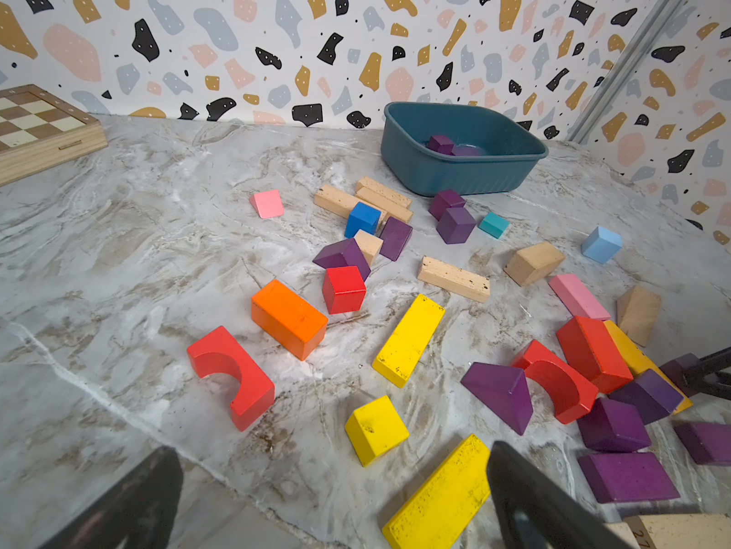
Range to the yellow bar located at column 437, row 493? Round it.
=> approx. 0.19 metres
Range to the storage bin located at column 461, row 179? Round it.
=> approx. 0.45 metres
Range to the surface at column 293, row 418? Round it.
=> approx. 0.21 metres
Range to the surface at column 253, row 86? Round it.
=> approx. 0.49 metres
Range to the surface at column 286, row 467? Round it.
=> approx. 0.19 metres
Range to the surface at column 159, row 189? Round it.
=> approx. 0.32 metres
